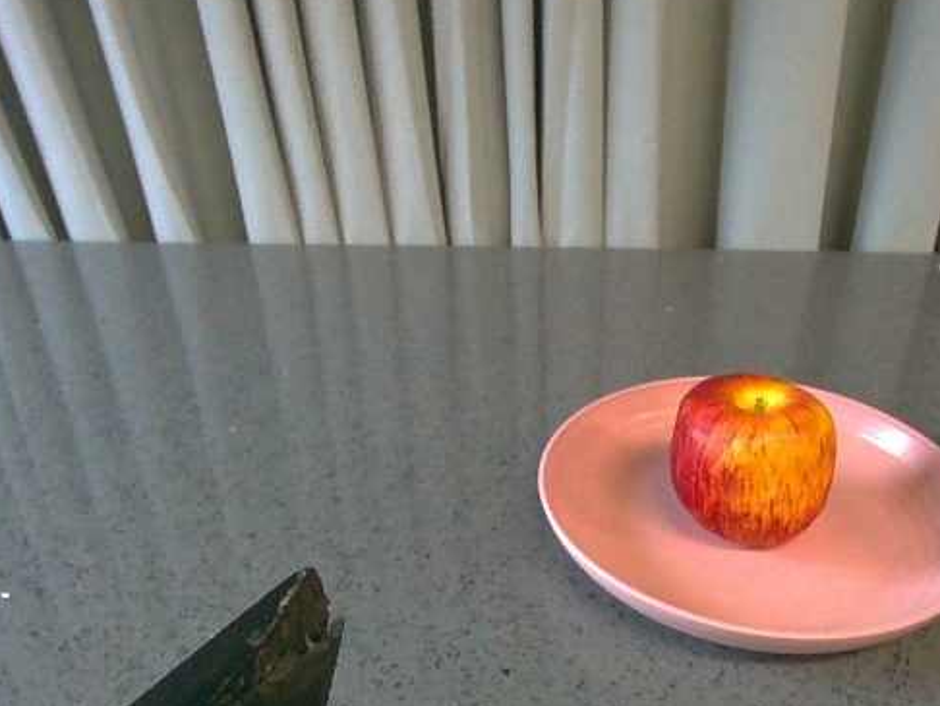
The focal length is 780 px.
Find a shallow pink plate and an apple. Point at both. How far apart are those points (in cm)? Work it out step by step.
Shallow pink plate: at (892, 552), depth ≈ 33.6 cm
Apple: at (751, 434), depth ≈ 30.8 cm
Difference in the image plane ≈ 8.6 cm
Depth difference = 33.6 − 30.8 = 2.8 cm
Straight-line distance = √(difference in the image plane² + depth difference²) = √(8.6² + 2.8²) = 9.0 cm
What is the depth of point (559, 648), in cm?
29.2
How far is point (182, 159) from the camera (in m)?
0.72
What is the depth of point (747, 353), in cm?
53.5
